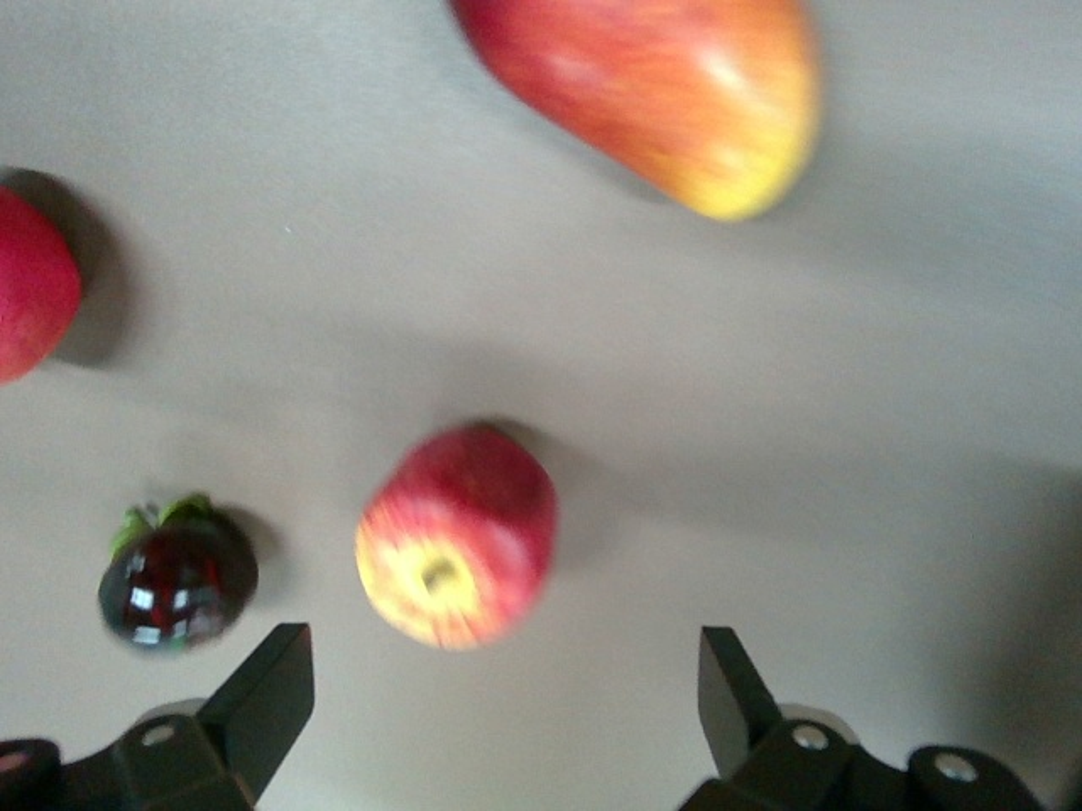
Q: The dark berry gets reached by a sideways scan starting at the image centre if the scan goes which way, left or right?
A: left
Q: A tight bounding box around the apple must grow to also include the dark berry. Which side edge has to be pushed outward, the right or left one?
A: left
